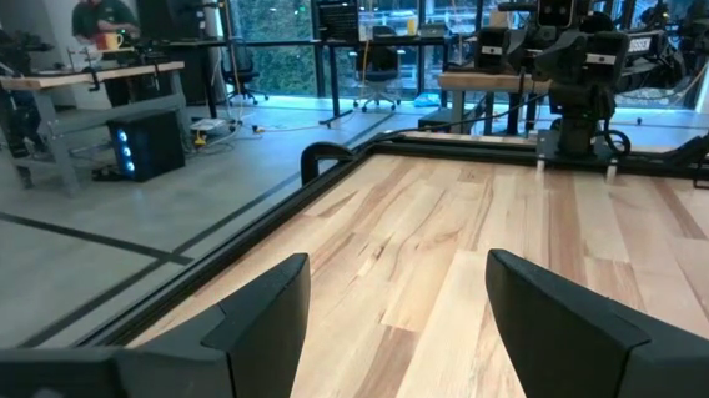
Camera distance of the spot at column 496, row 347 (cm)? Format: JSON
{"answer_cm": 32}
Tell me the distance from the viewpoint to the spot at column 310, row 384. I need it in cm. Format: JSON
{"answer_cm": 30}
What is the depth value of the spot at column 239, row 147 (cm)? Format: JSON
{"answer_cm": 402}
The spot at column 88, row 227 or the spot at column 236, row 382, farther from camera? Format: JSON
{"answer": "spot at column 88, row 227"}
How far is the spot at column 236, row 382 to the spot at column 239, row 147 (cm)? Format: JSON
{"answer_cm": 415}
